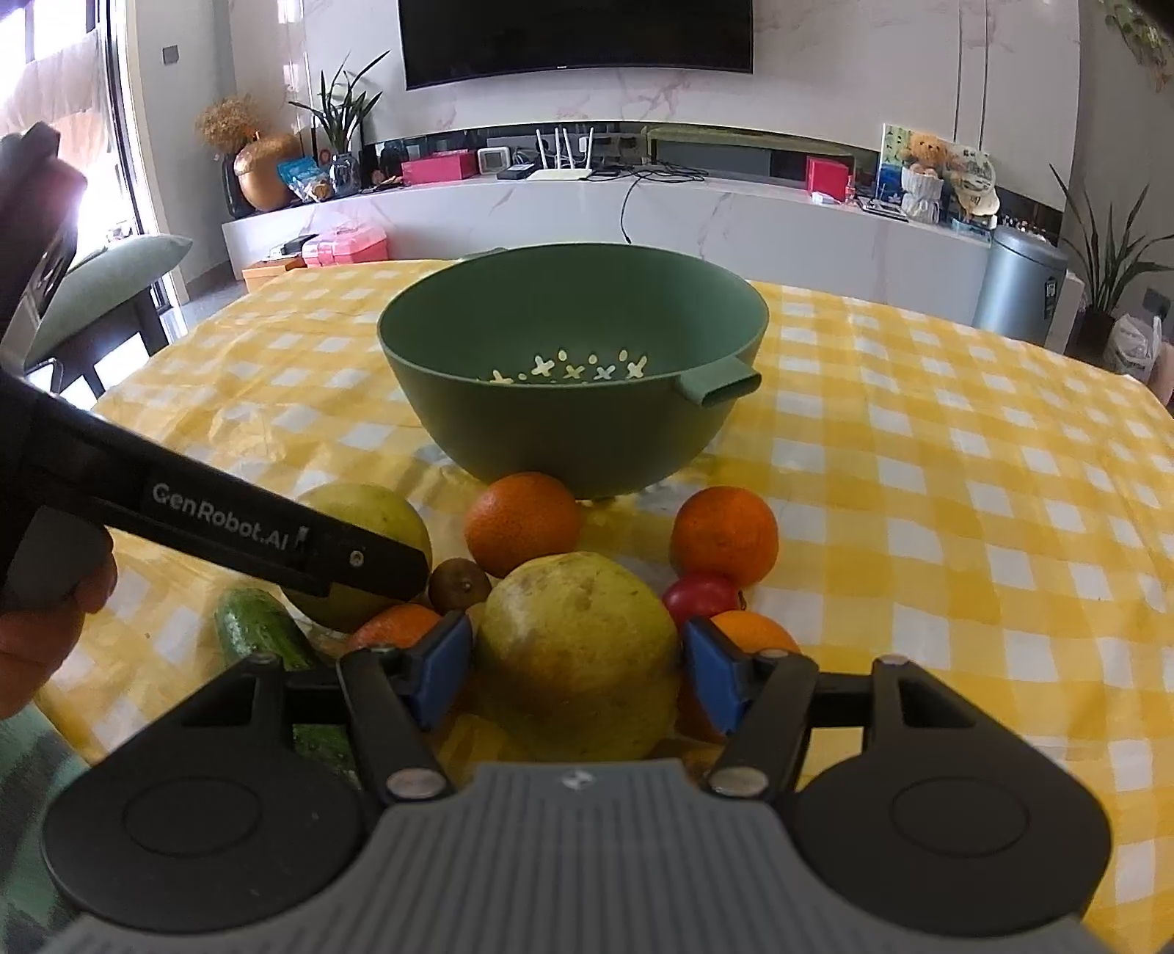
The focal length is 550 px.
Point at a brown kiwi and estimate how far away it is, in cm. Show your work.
Pixel: (458, 584)
Endpoints: (429, 596), (484, 573)
Apparent span = sqrt((484 - 429)**2 + (596 - 573)**2) = 60 px
True span ~ 2.3 cm
Depth = focal length * true span / apparent span = 550 * 2.3 / 60 = 21.1 cm
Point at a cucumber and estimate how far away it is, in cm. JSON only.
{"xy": [250, 621], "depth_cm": 17.3}
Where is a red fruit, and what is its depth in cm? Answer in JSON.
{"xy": [698, 594], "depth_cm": 19.4}
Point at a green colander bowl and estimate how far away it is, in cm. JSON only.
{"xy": [588, 365], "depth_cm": 36.5}
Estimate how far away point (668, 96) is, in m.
1.439
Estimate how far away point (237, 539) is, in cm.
11.4
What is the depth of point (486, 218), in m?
1.661
